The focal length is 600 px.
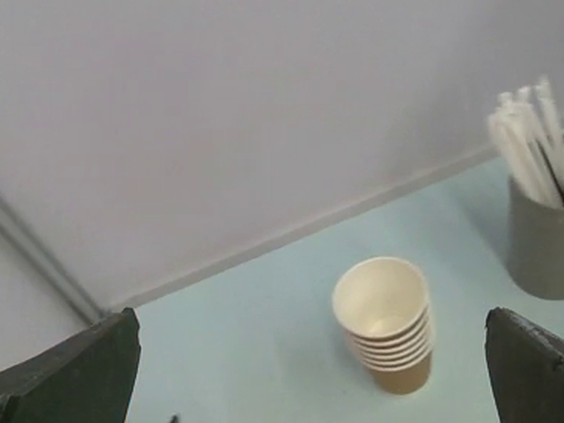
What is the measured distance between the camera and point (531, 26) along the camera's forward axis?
2.446 feet

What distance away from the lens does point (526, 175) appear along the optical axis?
592mm

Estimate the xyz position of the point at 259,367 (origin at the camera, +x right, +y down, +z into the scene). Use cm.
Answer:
(-2.6, 18.6, 70.6)

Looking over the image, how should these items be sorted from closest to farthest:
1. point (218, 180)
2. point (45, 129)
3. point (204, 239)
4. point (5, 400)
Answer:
point (5, 400), point (45, 129), point (218, 180), point (204, 239)

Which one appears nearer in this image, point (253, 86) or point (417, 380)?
point (417, 380)

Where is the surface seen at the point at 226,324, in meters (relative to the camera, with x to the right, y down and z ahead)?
(-0.071, 0.145, 0.764)

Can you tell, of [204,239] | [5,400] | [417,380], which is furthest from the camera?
[204,239]

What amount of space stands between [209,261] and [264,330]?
0.153 meters

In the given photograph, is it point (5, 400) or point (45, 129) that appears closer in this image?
point (5, 400)

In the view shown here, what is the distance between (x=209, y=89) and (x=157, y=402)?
0.371 meters

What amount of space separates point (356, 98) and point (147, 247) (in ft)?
1.093

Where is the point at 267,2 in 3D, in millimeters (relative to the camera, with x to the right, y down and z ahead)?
(-14, -215, 637)

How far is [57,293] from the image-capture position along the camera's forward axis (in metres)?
0.786

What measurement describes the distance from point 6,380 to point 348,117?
68.7 centimetres

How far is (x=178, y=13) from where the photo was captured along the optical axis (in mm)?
620

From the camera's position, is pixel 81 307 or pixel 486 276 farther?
pixel 81 307

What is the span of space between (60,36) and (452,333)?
20.25 inches

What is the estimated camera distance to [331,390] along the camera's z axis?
65.8cm

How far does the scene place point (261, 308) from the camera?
76.5cm

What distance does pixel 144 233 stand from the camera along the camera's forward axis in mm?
788

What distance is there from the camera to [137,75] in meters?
0.649

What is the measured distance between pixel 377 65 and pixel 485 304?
310 millimetres

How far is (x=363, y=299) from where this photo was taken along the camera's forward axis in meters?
0.595
